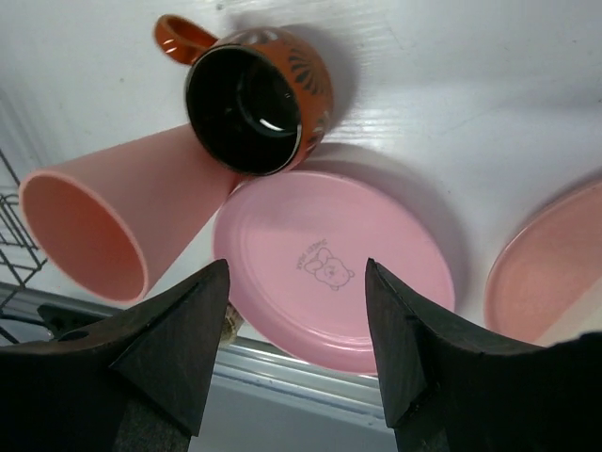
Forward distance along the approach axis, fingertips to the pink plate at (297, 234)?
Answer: 4.2 inches
